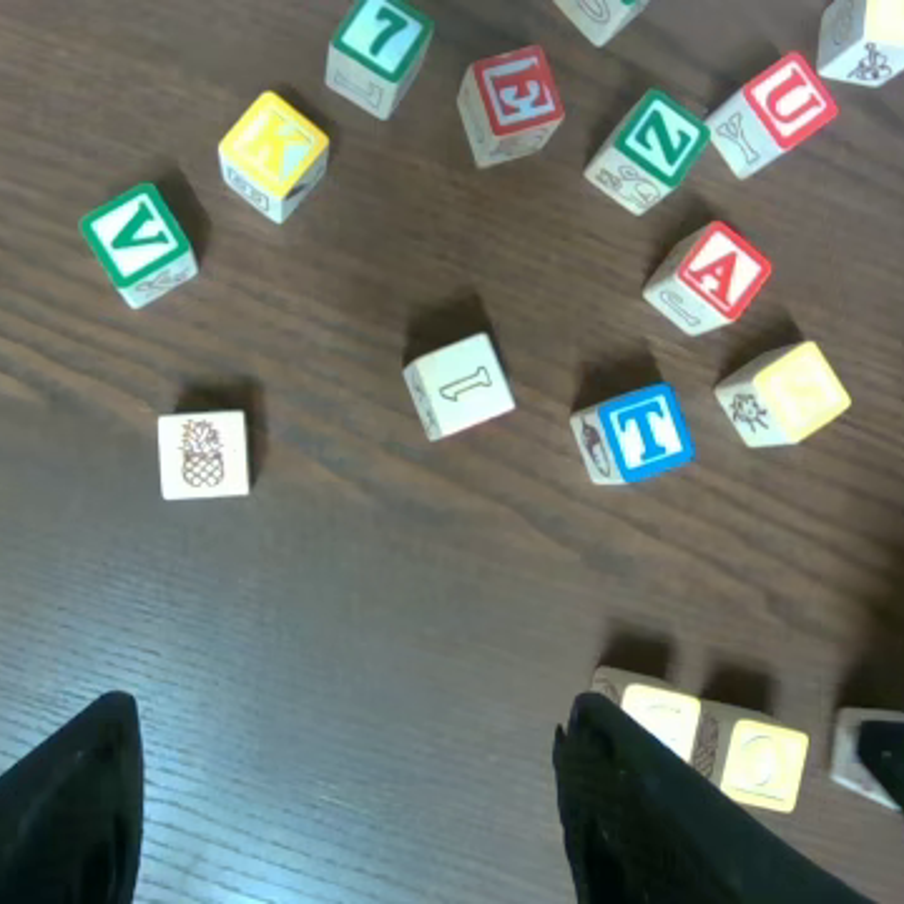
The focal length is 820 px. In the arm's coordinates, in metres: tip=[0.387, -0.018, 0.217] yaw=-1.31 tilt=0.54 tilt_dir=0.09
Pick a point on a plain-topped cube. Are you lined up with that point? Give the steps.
Plain-topped cube: pixel (453, 377)
Where the gripper would land: (280, 581)
Error right in the picture ≈ 0.060 m
Error up in the picture ≈ 0.076 m
Picture right, in the arm's axes = (cos(yaw), sin(yaw)) = (cos(-1.31), sin(-1.31)) = (0.258, -0.966)
Picture up, in the arm's axes = (-sin(yaw), cos(yaw)) = (0.966, 0.258)
Move = error right × picture right + error up × picture up = 0.060 × (0.258, -0.966) + 0.076 × (0.966, 0.258) = (0.089, -0.038) m
New position = tip + move = (0.387, -0.018) + (0.089, -0.038) = (0.476, -0.056) m
Length of the move = √(0.089² + (-0.038)²) = 0.097 m
Lined up (within 0.02 m)? 0.097 ≥ 0.02, so no
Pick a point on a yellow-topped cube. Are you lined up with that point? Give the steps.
Yellow-topped cube: pixel (274, 146)
Where the gripper would land: (280, 581)
Error right in the picture ≈ -0.006 m
Error up in the picture ≈ 0.159 m
Picture right, in the arm's axes = (cos(yaw), sin(yaw)) = (cos(-1.31), sin(-1.31)) = (0.258, -0.966)
Picture up, in the arm's axes = (-sin(yaw), cos(yaw)) = (0.966, 0.258)
Move = error right × picture right + error up × picture up = -0.006 × (0.258, -0.966) + 0.159 × (0.966, 0.258) = (0.152, 0.047) m
New position = tip + move = (0.387, -0.018) + (0.152, 0.047) = (0.539, 0.029) m
Length of the move = √(0.152² + 0.047²) = 0.159 m
Lined up (within 0.02 m)? 0.159 ≥ 0.02, so no
